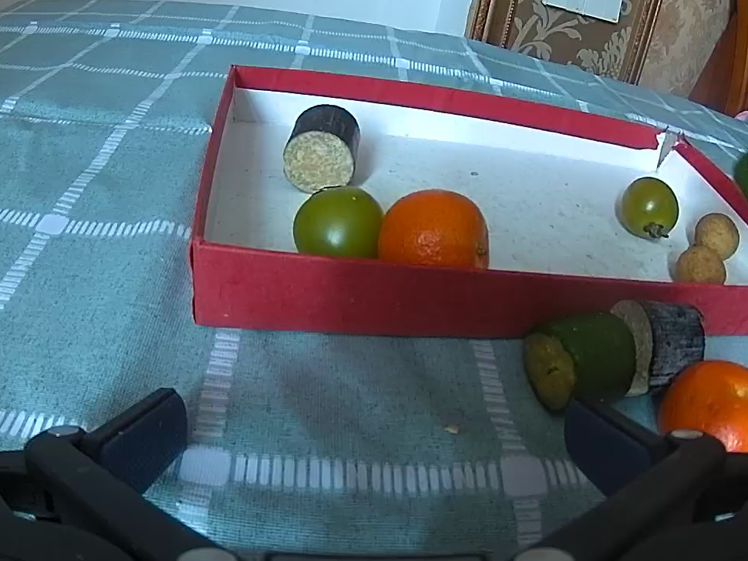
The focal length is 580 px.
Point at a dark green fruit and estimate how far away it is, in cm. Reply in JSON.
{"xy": [338, 221], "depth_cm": 20.0}
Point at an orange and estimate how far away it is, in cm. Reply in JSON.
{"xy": [719, 398], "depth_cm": 15.5}
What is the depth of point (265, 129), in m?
0.323
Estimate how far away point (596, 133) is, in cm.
37.6
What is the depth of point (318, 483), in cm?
14.6
